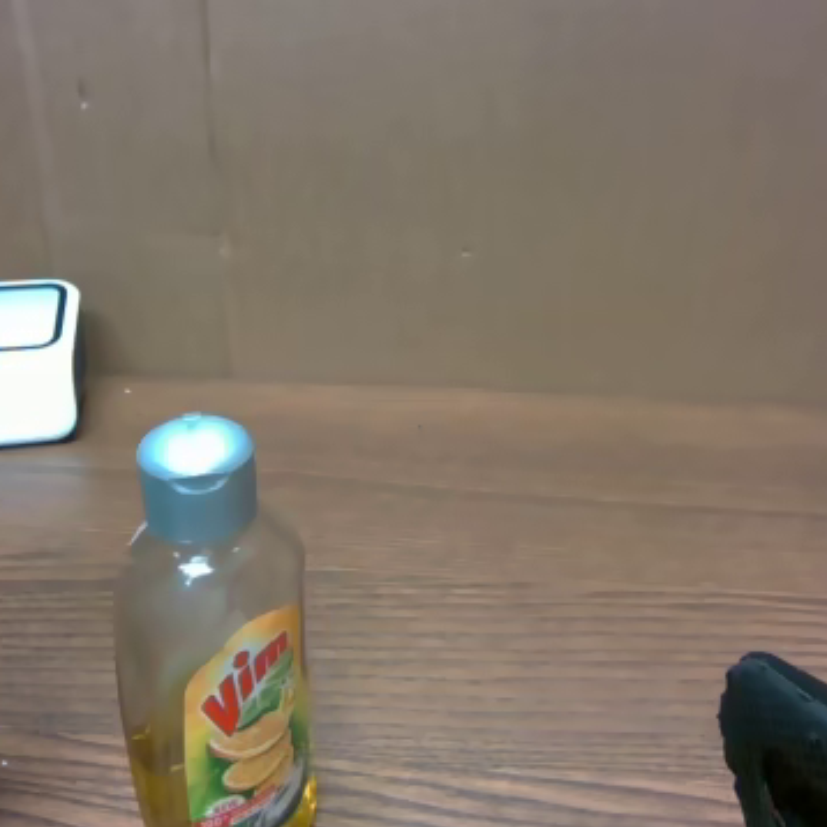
The distance from the fingertips to the bottle @ (211, 597) is 0.118 m.
